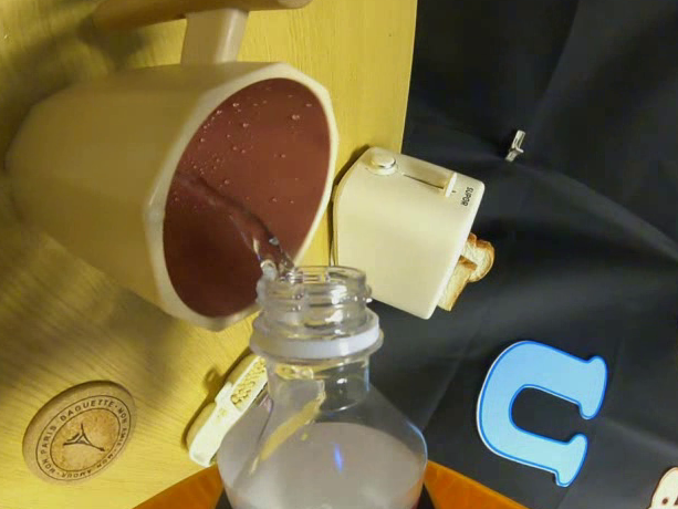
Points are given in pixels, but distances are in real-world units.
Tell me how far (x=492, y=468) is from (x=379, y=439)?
610 millimetres

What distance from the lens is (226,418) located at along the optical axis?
314mm

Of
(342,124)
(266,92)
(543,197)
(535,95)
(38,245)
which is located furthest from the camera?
(543,197)

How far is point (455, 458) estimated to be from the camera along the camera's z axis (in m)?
0.510

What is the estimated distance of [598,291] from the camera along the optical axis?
719 mm

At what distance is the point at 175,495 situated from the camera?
87 mm

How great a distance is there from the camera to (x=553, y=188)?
34.06 inches

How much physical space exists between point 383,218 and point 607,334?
2.208ft

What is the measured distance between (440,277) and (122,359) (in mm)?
337

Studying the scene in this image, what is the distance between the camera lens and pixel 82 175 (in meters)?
0.064

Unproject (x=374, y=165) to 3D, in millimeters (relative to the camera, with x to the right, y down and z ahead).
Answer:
(40, -116, 397)

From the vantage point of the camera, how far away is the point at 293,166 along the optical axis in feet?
0.403

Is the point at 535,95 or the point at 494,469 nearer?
the point at 494,469

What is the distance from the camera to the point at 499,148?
907 mm

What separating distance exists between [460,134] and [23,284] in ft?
3.434

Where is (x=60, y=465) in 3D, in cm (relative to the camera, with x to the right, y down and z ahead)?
(-17.9, 14.3, 13.8)

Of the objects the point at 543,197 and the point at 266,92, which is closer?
the point at 266,92

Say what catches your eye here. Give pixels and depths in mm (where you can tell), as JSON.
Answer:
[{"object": "clear bottle", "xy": [322, 492]}, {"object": "cup", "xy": [167, 188]}, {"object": "cream toaster", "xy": [405, 232], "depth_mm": 384}]
